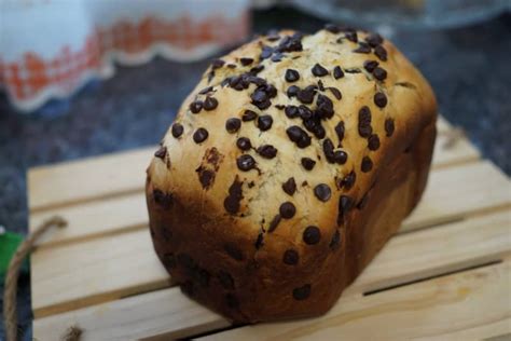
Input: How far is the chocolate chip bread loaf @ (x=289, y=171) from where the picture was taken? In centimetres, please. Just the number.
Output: 52.7
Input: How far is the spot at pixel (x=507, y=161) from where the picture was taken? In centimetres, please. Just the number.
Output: 77.9
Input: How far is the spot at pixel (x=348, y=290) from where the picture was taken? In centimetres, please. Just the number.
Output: 58.5
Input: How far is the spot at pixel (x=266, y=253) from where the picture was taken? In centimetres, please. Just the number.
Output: 52.2
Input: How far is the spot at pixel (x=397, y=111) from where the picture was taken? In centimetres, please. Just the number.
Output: 57.2
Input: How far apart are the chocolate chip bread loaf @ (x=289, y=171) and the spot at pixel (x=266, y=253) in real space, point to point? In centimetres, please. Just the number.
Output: 4.6
